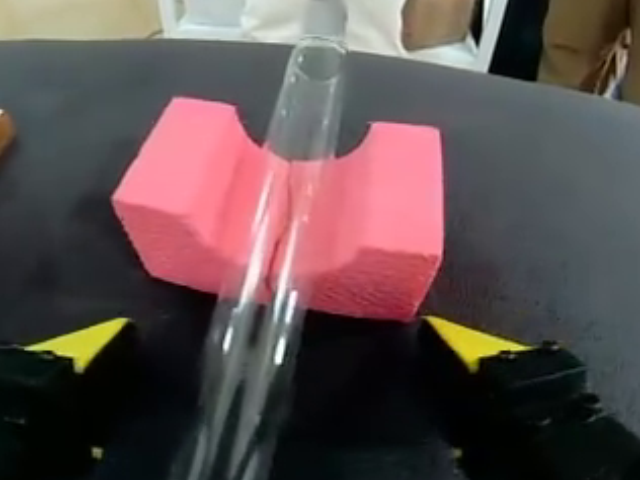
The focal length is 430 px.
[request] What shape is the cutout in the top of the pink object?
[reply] A rounded U shape
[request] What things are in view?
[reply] A pink foam block with a clear tube lying across it on a dark table, with yellow-tipped gripper fingers in front and part of a white chair behind.
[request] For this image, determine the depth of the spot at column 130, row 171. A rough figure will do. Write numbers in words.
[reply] ten centimetres
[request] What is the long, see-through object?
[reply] A clear tube
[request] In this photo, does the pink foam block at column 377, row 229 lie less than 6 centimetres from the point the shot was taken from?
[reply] no
